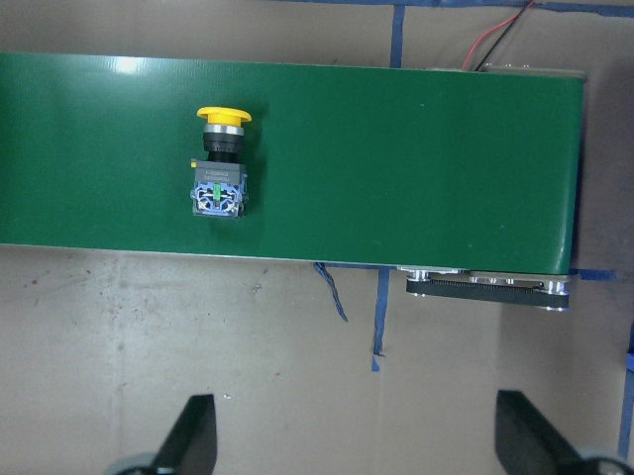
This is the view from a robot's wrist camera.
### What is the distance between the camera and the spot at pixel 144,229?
357 mm

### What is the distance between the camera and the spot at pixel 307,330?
435 mm

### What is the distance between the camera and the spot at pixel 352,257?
357 mm

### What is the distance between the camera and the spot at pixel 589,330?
429 mm

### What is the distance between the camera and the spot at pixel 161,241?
357 mm

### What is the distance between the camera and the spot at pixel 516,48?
414 mm

